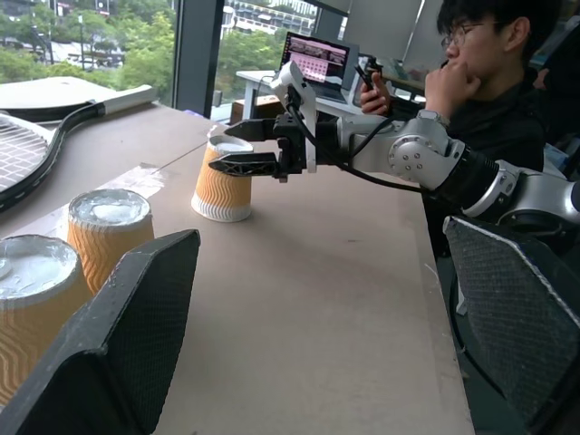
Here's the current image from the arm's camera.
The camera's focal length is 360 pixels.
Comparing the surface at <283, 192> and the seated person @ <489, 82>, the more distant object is the seated person @ <489, 82>.
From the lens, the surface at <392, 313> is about 34.6 cm away.
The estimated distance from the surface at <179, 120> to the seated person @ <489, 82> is 67.3 cm.
